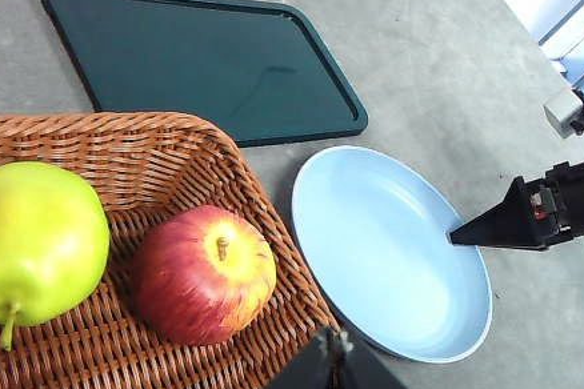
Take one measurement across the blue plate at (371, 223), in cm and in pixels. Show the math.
Physical span ~ 20.1 cm
Opposite edges: (319, 153), (464, 356)
Span in pixels = sqrt((464 - 319)**2 + (356 - 153)**2) = 249 px
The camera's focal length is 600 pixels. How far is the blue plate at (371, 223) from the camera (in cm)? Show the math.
Depth = focal length * physical span / span in pixels = 600 * 20.1 / 249 = 48.4 cm
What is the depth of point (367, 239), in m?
0.508
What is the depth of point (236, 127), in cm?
48.9
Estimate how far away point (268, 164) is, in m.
0.490
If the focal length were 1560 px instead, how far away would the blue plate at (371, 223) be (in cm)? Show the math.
Depth = focal length * physical span / span in pixels = 1560 * 20.1 / 249 = 125.9 cm
